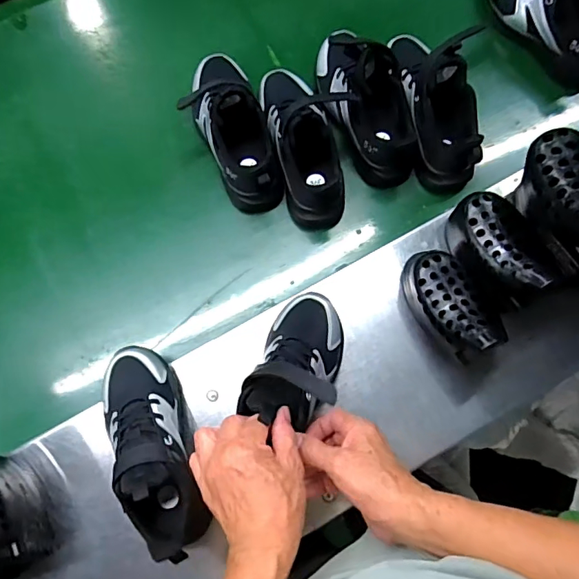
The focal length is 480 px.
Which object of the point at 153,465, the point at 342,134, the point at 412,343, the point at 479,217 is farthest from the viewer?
the point at 342,134

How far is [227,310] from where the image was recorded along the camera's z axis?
595 mm

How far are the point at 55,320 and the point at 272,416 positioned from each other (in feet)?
1.085

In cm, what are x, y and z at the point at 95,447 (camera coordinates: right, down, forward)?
(-21.6, 17.6, 54.0)

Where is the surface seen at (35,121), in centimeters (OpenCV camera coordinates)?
(-33.4, -22.0, 63.8)

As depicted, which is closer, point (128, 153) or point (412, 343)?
point (412, 343)

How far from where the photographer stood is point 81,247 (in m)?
0.617

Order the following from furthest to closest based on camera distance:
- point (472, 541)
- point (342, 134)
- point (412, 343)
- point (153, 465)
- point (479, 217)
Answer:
point (342, 134)
point (412, 343)
point (479, 217)
point (153, 465)
point (472, 541)

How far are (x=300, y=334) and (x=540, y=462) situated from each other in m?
0.858

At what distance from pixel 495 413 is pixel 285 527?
0.287 meters

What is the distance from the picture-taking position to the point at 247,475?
0.383 m

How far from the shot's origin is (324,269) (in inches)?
23.57

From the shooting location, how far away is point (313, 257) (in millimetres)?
614

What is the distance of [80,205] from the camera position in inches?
24.46

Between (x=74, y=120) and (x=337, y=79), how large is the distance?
34.7 cm

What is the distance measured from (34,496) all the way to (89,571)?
0.100m

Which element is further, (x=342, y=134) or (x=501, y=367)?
(x=342, y=134)

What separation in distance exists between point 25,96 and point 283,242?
39.4cm

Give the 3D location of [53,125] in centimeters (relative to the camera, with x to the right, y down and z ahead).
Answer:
(-31.0, -21.5, 63.7)

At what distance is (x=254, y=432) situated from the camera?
41.4 cm

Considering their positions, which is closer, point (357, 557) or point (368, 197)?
point (357, 557)

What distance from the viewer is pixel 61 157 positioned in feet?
2.070

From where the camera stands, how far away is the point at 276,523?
0.370 metres
